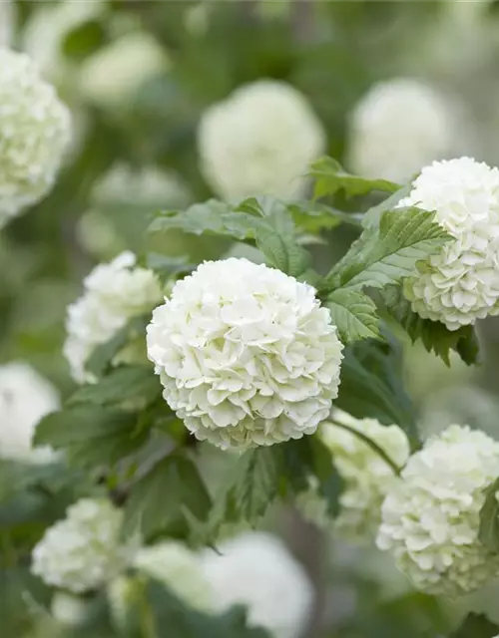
Prompt: Find the true width of the round white flower ball at (246,354). Answer in a sentence.
Response: I'd put it at 6.9 cm.

Prompt: What is the depth value of the round white flower ball at (246,354)? Tell me briefly.
Response: 57.7 cm from the camera.

Prompt: The green leaf at (388,250) or the stem at (371,446): which one is farther away from the camera? Answer in a sentence.
Response: My answer is the stem.

Prompt: Not the pixel distance, the real one: how far is the round white flower ball at (246,354) from the stem at (371,446)? Tell me briefly.
Response: Approximately 15.3 cm.

